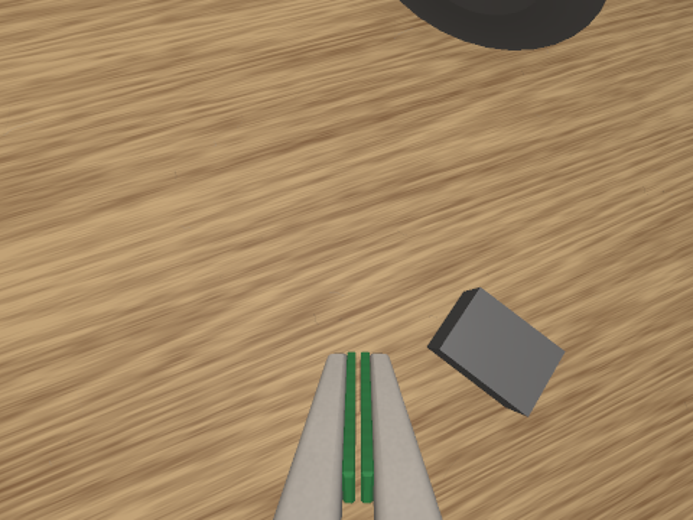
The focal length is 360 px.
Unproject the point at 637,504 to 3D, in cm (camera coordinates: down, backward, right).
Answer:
(13.5, -19.0, 16.1)

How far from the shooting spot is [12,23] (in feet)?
0.703

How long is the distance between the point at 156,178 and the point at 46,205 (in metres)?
0.055

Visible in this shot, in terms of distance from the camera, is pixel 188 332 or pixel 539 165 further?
pixel 539 165

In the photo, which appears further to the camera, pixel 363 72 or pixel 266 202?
pixel 363 72

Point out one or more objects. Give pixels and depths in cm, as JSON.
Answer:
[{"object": "block", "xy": [497, 350], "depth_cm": 17.8}]

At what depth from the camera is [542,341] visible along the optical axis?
180mm

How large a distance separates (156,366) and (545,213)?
0.236 m

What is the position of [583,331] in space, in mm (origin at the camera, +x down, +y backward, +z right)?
(42, -206, 141)

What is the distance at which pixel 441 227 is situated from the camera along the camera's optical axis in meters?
0.211

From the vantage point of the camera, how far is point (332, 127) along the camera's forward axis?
218 millimetres

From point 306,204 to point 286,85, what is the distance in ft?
0.249

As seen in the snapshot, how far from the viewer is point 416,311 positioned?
0.201 m

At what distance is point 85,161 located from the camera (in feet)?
0.666

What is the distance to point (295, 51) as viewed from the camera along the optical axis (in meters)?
0.225

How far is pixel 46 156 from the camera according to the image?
20.2 cm

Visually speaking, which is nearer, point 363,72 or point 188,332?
point 188,332

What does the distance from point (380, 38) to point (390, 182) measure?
99mm
